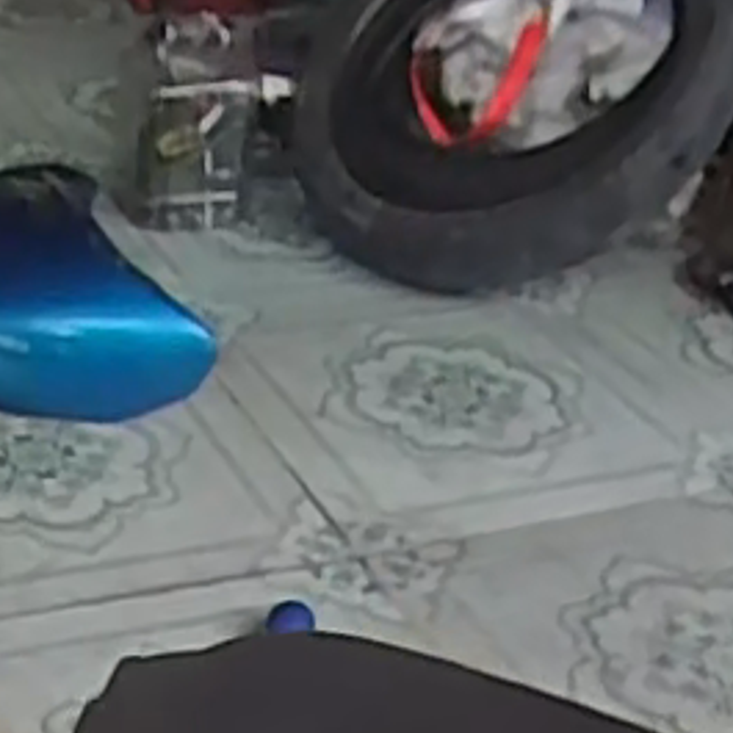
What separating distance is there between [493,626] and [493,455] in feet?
0.784

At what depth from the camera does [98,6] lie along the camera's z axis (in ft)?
8.078

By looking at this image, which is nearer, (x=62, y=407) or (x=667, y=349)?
(x=62, y=407)

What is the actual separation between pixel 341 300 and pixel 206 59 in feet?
0.988

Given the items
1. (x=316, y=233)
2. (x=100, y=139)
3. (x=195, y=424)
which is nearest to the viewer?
(x=195, y=424)

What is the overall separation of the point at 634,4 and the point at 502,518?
716 mm

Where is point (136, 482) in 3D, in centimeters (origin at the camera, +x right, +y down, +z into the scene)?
(-18.5, 9.4, 125.8)

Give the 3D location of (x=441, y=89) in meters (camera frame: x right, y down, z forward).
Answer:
(0.085, -0.321, 1.880)

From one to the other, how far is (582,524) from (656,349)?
0.345m

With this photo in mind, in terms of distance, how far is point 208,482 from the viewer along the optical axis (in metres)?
1.266

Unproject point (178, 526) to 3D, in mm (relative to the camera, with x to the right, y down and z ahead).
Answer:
(-146, 125, 1215)

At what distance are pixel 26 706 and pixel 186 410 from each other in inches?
14.92

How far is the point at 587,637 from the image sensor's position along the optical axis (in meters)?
1.152

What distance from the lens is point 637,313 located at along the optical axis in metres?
1.689

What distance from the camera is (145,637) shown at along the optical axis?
3.622 ft

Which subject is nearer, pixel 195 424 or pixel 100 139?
pixel 195 424

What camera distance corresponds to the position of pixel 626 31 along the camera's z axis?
1759 mm

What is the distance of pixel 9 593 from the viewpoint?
1118 millimetres

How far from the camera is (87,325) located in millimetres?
1343

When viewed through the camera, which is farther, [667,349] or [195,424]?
[667,349]

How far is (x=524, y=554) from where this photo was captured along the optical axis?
1.241m

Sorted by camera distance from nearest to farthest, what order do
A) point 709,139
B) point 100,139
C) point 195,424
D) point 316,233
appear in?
1. point 195,424
2. point 709,139
3. point 316,233
4. point 100,139

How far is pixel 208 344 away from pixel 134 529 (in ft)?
0.772
